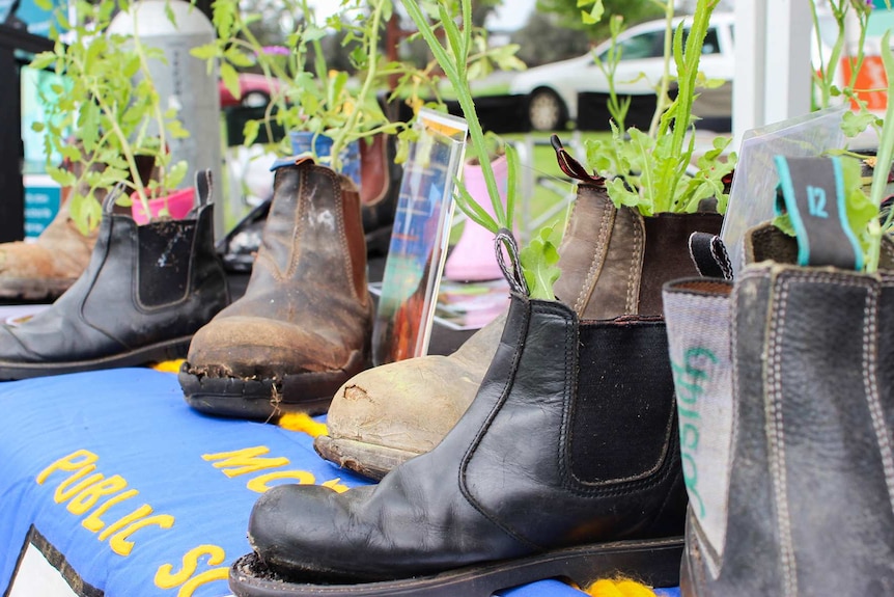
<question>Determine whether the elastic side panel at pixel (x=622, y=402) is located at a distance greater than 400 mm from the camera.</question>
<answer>Yep</answer>
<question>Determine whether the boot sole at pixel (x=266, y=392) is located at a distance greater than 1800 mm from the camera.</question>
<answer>Nope</answer>
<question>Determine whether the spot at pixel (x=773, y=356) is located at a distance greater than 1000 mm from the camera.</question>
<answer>Nope</answer>
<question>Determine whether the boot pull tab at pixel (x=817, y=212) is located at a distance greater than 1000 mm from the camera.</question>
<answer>Nope</answer>
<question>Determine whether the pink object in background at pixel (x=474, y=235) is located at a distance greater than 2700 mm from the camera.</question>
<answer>Nope</answer>
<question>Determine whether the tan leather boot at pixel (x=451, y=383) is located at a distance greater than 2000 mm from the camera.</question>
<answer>Nope</answer>
